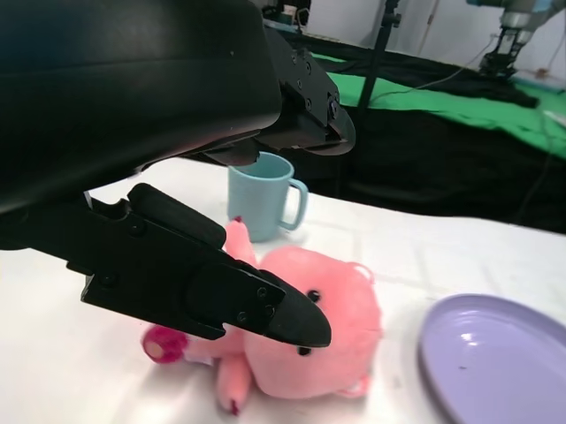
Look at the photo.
The z-distance from the camera to the point at [445, 238] is 532 mm.
The z-distance from the camera to the point at [278, 178] is 396 mm.
The z-distance from the camera to the point at [210, 184] is 553 mm.
The z-distance from the camera to the point at [363, 283] is 291 mm.
